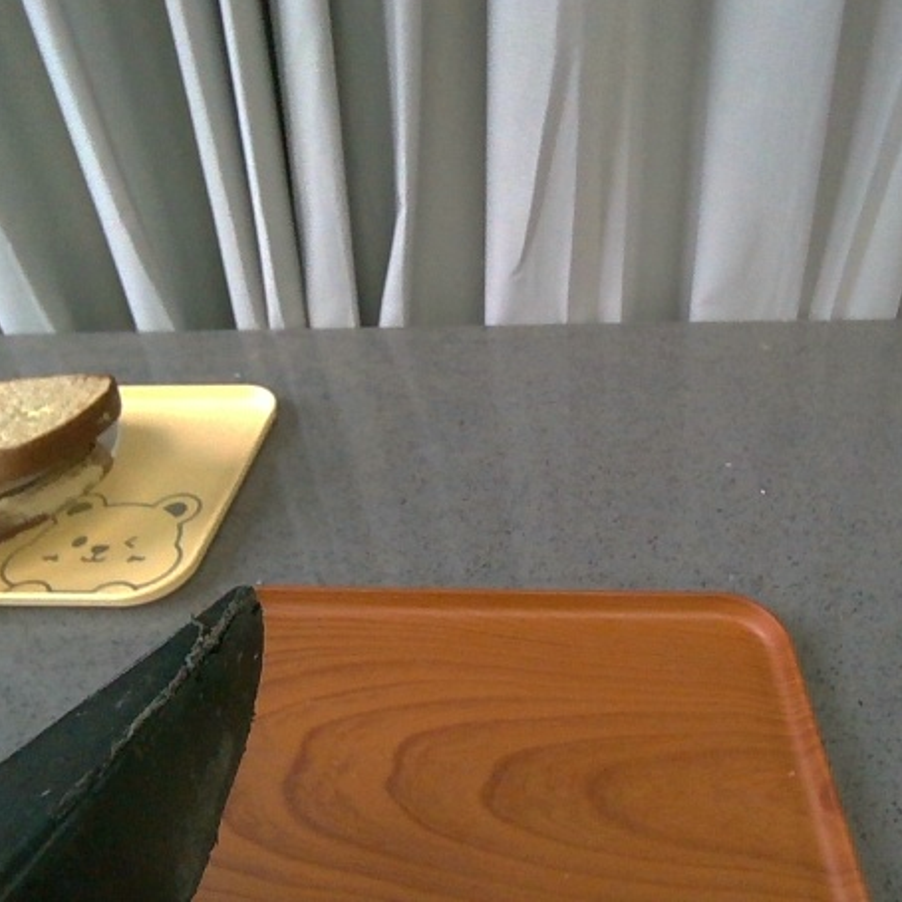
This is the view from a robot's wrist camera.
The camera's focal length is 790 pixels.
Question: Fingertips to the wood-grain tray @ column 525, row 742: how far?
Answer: Approx. 284 mm.

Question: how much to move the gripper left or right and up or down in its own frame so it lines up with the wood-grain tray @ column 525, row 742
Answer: 9 mm left, 231 mm down.

